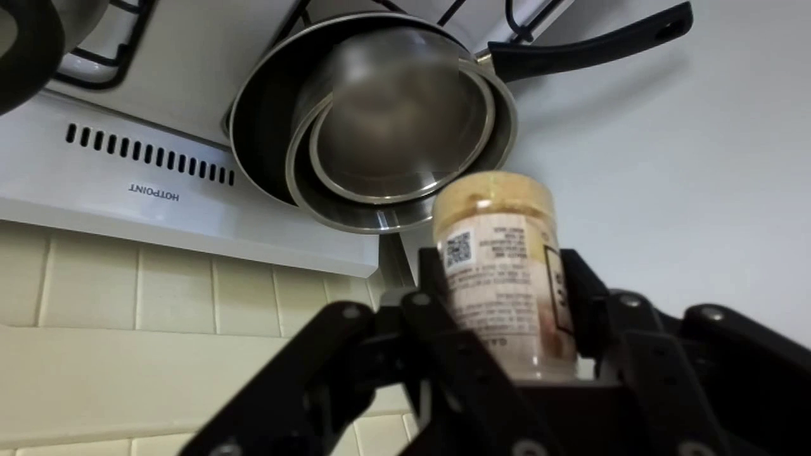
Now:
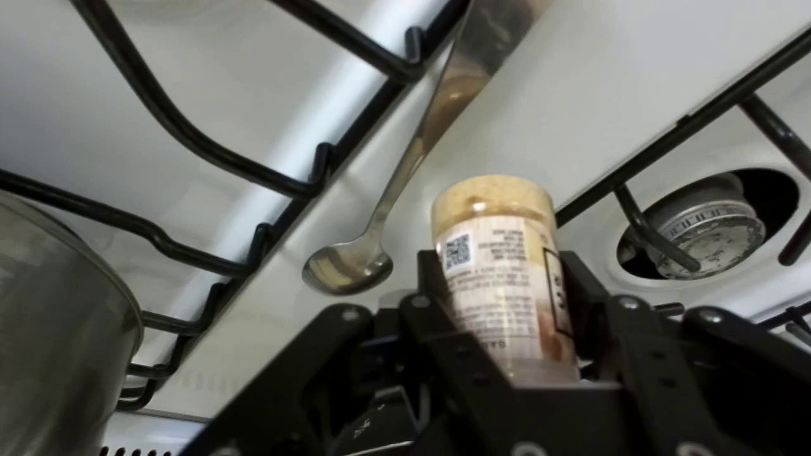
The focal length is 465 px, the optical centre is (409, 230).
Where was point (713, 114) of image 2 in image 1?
out of view
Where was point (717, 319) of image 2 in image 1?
on the gripper
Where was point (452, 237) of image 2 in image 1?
moved
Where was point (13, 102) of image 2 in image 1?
out of view
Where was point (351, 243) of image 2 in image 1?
out of view
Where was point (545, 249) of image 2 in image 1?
moved
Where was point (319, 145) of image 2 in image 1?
out of view
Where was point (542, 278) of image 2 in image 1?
moved
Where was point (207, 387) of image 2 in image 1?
[173, 81]
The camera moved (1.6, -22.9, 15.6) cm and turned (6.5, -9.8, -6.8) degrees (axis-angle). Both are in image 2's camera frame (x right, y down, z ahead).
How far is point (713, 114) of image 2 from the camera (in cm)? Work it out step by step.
In image 1: out of view, so can't triangulate
Depth by eye ≈ 17.9 cm
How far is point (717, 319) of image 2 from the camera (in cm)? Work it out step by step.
In image 1: it moves with the camera, so can't triangulate
Depth by eye ≈ 11.6 cm
